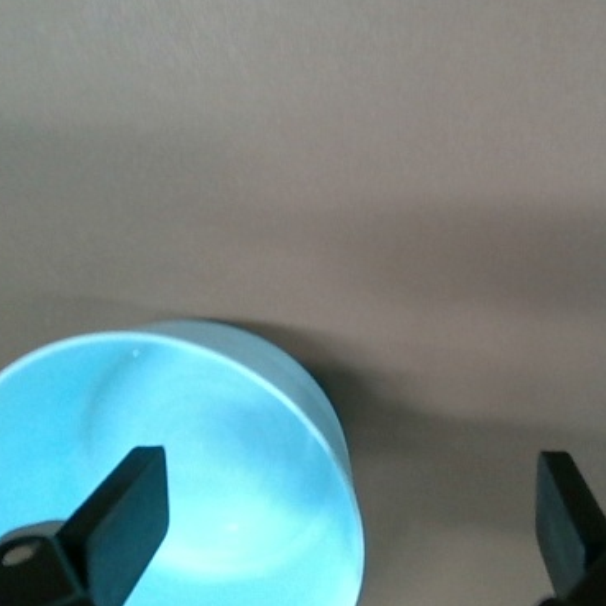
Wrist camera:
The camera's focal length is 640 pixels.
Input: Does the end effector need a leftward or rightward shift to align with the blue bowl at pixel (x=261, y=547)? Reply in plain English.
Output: Left, no doubt.
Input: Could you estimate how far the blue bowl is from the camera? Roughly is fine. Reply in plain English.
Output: The depth is 21 cm.
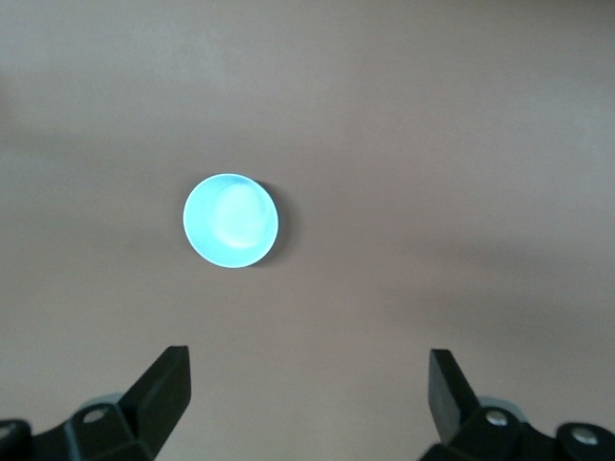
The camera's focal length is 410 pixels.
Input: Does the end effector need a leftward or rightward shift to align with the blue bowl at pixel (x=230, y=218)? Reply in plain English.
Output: Left, no doubt.
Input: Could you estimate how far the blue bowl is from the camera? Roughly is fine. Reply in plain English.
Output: The depth is 54 cm.
